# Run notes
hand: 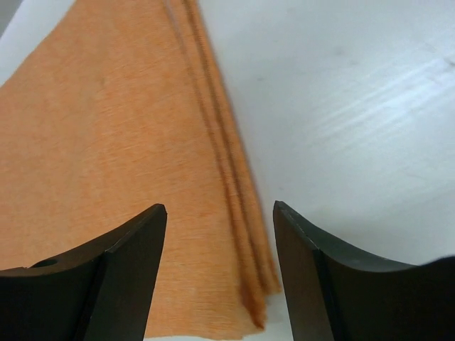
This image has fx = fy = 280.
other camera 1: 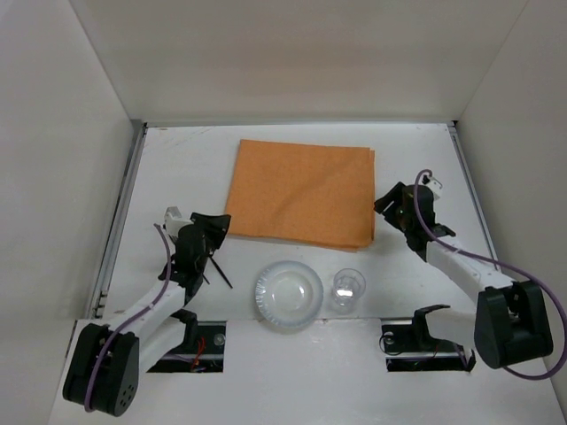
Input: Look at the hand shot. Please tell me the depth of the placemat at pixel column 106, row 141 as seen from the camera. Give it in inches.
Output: 11.8 inches
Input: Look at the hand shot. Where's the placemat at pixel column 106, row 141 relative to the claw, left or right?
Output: left
